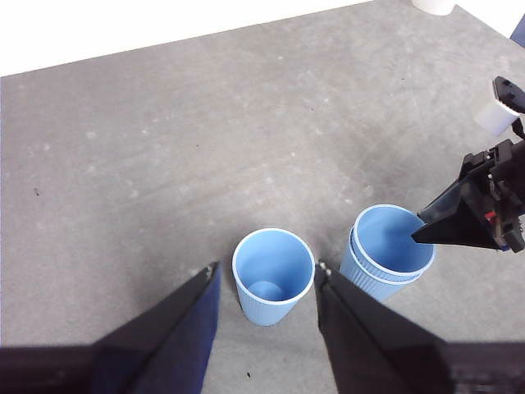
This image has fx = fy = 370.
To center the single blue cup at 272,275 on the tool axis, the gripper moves 4 millimeters right and 180 millimeters down.
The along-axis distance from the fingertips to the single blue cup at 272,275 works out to 292 millimeters.
